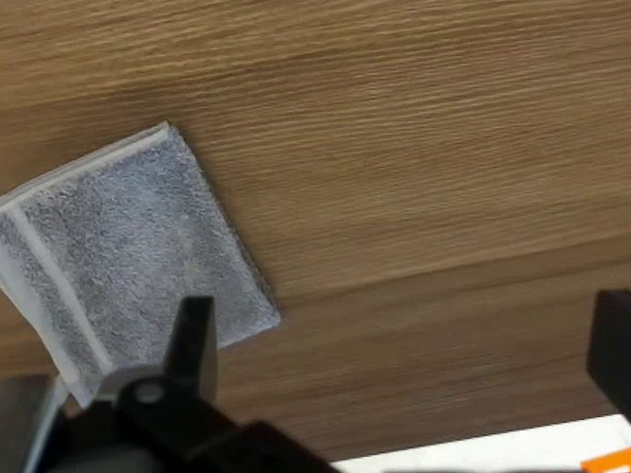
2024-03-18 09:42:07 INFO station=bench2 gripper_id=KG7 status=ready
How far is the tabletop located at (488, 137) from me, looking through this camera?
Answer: 480 mm
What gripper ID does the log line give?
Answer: KG7
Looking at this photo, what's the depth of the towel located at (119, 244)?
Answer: 474 mm
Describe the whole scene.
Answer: A folded grey towel with pale edging lies on the left side of a brown wood-grain surface. Dark gripper parts show at the lower left and right edge, and a white area with a bit of orange is visible at the bottom right. Most of the surface is bare.
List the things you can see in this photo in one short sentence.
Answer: There is a folded grey towel, a wooden surface, parts of a black gripper, and something white and orange at the bottom edge.
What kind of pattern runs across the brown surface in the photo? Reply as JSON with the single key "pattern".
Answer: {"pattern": "wood grain"}
